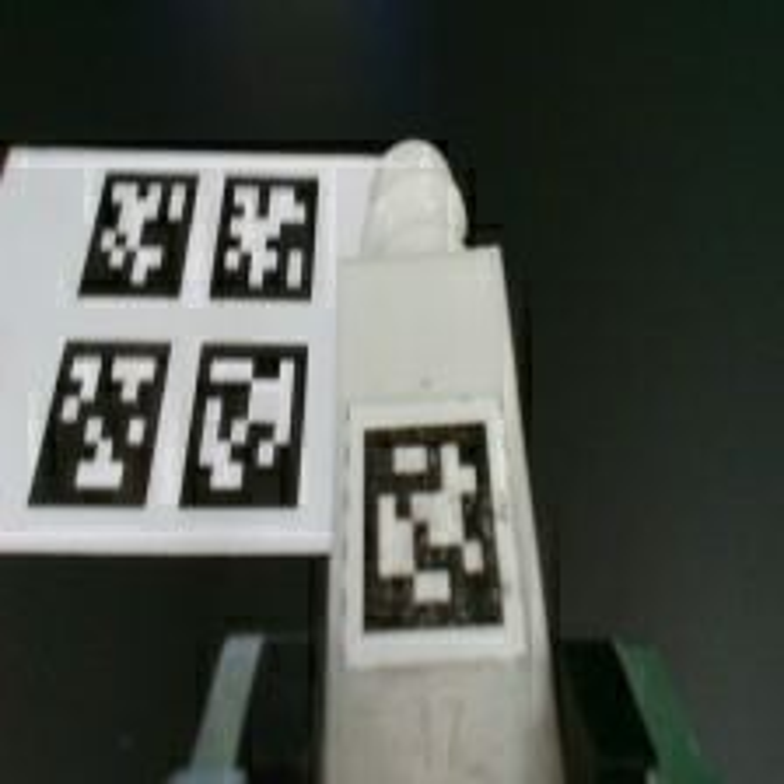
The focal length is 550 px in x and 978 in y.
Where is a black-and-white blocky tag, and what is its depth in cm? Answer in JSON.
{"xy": [250, 411], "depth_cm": 24.1}
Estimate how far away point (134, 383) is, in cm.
24.5
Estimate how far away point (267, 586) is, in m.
0.21
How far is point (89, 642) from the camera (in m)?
0.21
